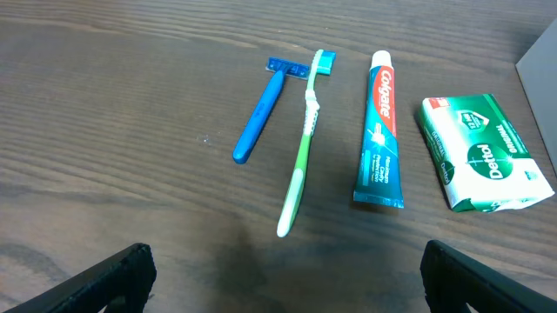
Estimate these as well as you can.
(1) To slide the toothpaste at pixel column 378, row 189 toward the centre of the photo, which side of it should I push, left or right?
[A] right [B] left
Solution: A
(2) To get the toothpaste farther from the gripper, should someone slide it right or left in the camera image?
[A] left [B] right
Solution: B
